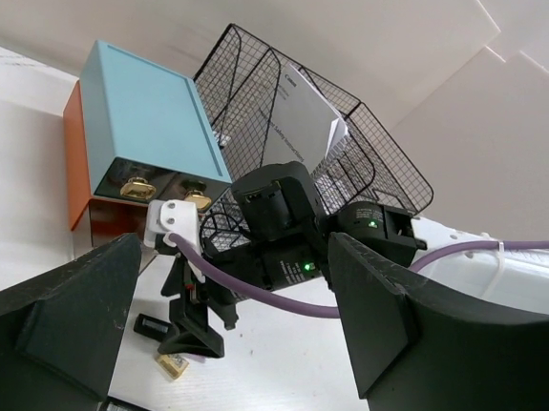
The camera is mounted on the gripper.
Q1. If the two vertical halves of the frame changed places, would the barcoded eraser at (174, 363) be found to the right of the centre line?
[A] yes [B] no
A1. A

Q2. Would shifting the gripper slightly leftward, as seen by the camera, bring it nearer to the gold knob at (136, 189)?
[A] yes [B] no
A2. A

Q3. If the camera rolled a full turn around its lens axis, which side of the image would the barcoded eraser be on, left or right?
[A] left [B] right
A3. A

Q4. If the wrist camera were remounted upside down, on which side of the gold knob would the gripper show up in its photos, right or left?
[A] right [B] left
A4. B

